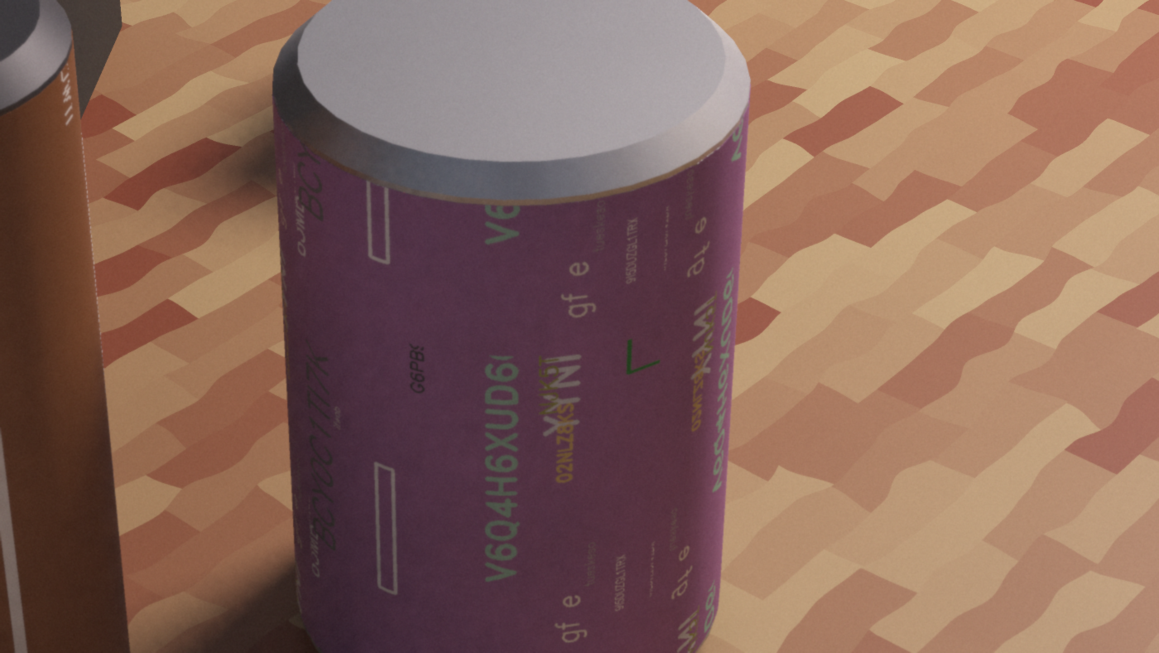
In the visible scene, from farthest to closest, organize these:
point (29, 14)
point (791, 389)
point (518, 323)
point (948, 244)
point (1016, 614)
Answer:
point (948, 244) → point (791, 389) → point (1016, 614) → point (518, 323) → point (29, 14)

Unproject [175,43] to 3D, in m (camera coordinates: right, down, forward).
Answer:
(-0.095, -0.067, 0.661)

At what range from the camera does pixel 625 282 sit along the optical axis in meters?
0.418

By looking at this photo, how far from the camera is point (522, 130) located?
413 millimetres

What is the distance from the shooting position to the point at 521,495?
43.5 cm

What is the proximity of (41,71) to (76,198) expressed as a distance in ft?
0.077

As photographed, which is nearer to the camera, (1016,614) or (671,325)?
(671,325)

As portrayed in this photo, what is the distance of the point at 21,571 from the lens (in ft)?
1.364

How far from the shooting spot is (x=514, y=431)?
42.8 centimetres

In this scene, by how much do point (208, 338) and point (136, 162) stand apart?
7.1 centimetres

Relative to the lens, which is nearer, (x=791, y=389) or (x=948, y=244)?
(x=791, y=389)

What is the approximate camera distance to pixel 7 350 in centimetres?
39.5

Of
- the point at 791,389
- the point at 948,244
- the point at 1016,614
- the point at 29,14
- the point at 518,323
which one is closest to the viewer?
the point at 29,14

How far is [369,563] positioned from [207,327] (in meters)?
0.125

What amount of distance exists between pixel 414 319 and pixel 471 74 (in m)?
0.039

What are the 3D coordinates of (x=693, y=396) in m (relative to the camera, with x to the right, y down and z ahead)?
(0.018, 0.011, 0.442)

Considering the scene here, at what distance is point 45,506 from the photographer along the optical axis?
16.29 inches

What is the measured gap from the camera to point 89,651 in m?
0.436

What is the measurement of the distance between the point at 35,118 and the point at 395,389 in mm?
76

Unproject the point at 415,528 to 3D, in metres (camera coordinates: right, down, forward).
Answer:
(-0.026, 0.032, 0.442)

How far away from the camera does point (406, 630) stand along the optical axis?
0.455 m

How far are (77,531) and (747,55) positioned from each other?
282 millimetres
